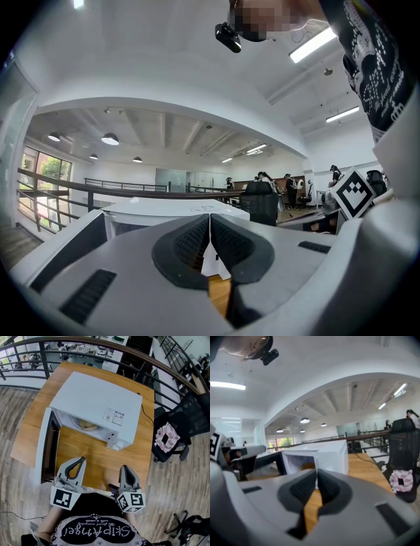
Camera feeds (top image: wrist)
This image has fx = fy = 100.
- How distant is pixel column 291, row 210 from the microwave located at column 171, row 210? Use cm. No need to be exact. Write numbers in words.
- four hundred forty-eight centimetres
- How distant is pixel column 282, row 172 from pixel column 286, row 96? Use cm. No need to be exact. Write numbers in words.
- three hundred eight centimetres
- How distant is pixel column 226, row 92 from pixel column 225, row 77? Use cm. No need to be exact. Write numbers in words.
- fifty-six centimetres
- How distant is pixel column 123, row 128 from pixel column 287, row 194? Use cm. No need to be exact. Write numbers in words.
- seven hundred eighty centimetres
- depth of the microwave located at column 171, row 210
Use cm. No need to be exact. Write numbers in words.
- twenty-eight centimetres
- How much distance separates the camera from pixel column 282, row 172? Use cm. No need to be exact. Write numbers in words.
- three hundred eighty-two centimetres
- Is pixel column 123, row 128 in excess of 200 centimetres from the lens?
- yes
